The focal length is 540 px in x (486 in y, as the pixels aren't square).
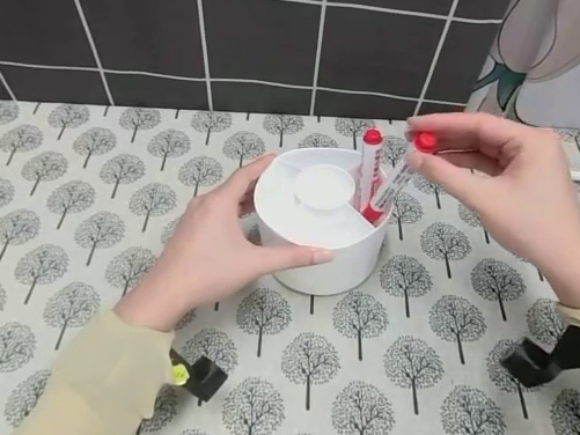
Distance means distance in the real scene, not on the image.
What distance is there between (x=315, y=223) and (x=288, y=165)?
6.7 cm

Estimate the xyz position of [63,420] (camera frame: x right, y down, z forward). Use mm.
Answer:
(-144, 142, 372)

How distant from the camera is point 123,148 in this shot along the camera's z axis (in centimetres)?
63.2

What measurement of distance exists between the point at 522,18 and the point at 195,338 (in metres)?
0.480

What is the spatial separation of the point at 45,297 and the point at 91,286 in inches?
1.62

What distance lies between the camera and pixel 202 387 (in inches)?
16.53

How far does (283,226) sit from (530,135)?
202 mm

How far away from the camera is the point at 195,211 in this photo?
431 mm

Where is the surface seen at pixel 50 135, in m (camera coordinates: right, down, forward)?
(-0.281, -0.108, 0.638)

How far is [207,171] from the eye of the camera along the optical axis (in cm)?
61.4

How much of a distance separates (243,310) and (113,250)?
150mm

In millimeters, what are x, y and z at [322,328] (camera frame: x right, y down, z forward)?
(30, 110, 507)

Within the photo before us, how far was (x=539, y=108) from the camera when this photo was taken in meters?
0.618

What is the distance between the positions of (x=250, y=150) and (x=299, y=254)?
24.2cm

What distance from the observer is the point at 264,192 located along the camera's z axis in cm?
45.9

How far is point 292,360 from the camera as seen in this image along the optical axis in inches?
19.28

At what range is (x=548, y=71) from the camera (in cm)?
56.5

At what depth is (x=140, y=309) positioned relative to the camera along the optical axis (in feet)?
1.290
